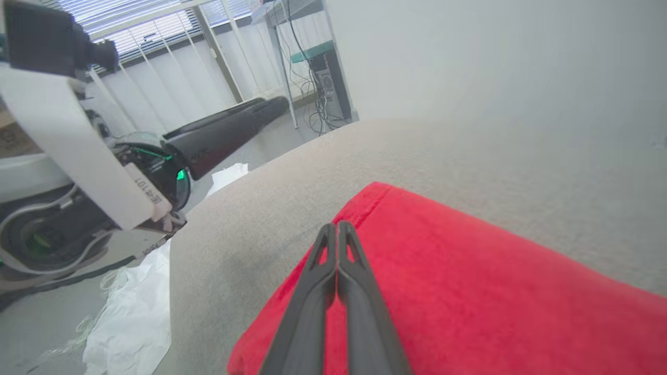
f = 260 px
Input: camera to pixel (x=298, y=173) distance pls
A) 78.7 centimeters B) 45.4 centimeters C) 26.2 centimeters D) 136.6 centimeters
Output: B
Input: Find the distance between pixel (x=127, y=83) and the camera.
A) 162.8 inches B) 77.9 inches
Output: B
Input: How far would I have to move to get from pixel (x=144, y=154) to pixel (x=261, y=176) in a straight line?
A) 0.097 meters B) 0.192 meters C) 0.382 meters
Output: C
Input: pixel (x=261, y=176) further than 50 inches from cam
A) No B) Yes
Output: A
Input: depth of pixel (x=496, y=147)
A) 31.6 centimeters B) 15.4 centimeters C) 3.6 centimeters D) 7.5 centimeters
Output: A
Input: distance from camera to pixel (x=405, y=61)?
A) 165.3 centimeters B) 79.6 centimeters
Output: B
